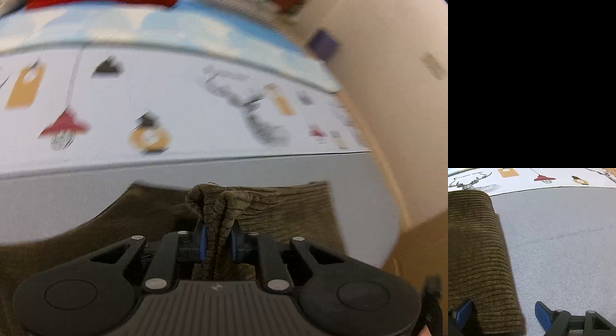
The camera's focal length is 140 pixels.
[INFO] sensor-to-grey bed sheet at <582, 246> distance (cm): 25.1
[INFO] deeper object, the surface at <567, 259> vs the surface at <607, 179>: surface at <607, 179>
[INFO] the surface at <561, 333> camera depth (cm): 6.7
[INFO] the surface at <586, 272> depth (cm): 21.7
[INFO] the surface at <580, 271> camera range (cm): 21.7
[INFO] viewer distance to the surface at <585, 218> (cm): 30.7
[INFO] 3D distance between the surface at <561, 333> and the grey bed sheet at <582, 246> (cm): 20.7
